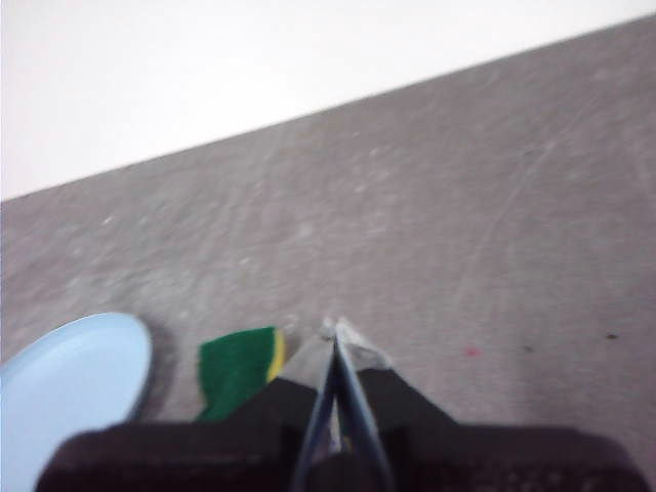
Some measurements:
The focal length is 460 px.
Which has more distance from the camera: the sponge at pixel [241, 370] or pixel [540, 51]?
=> Pixel [540, 51]
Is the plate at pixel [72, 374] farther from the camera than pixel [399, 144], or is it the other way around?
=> Pixel [399, 144]
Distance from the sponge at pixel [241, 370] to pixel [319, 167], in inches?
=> 13.1 in
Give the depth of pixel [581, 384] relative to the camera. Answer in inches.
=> 11.3 in
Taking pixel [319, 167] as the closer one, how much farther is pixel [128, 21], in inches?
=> 3.7 in
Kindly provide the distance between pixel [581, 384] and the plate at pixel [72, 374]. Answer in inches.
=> 17.2 in
